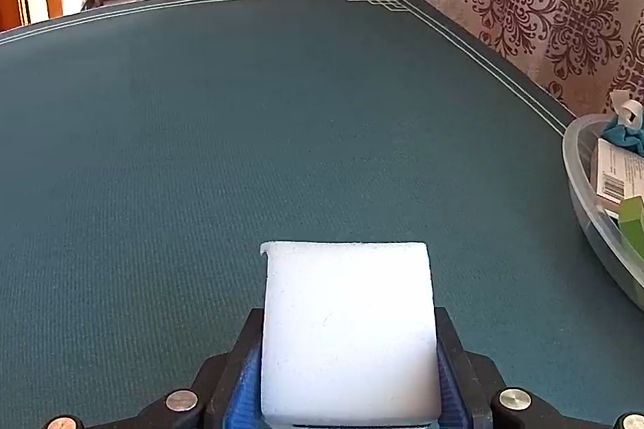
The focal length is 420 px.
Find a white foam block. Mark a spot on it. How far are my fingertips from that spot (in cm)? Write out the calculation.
Where the fingertips would meet: at (352, 320), depth ≈ 13.1 cm
White foam block: at (350, 326), depth ≈ 10.2 cm
Forward = object depth - fingertip depth = 10.2 - 13.1 = -2.9 cm
Right of the fingertips ≈ 0.0 cm
Down from the fingertips ≈ -0.6 cm
Straight-line distance = sqrt(forward^2 + right^2 + down^2) = sqrt((-2.9)^2 + 0.0^2 + (-0.6)^2) = 3.0 cm
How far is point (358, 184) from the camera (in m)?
0.244
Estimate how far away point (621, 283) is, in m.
0.209
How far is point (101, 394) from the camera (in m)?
0.136
